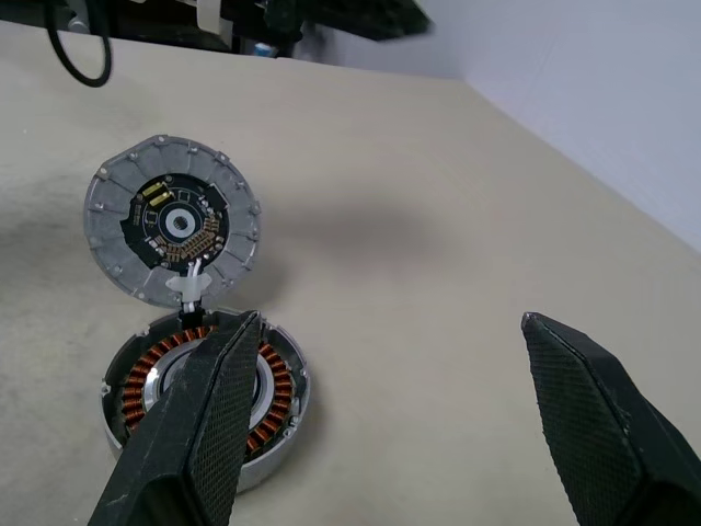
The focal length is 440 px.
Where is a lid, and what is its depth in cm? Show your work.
Position in the image: (171, 213)
Opposite edges: (117, 154), (225, 289)
Apparent size = sqrt((225 - 117)**2 + (289 - 154)**2) = 173 px
True size ~ 8.2 cm
Distance = focal length * true size / apparent size = 440 * 8.2 / 173 = 20.9 cm
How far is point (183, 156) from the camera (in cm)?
22.1
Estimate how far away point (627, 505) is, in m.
0.065
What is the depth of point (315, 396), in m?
0.226
